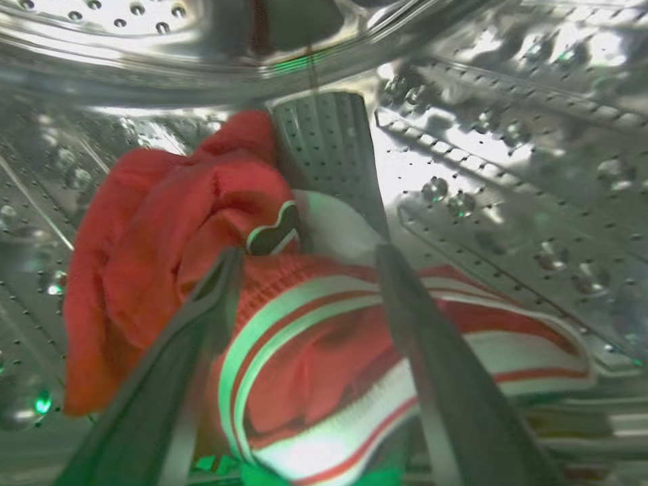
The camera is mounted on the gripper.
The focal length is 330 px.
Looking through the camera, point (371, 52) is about 24.1 centimetres away.
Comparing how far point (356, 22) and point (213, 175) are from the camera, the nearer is point (213, 175).
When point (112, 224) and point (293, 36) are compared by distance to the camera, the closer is point (112, 224).
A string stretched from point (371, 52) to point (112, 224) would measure 20.8 centimetres.
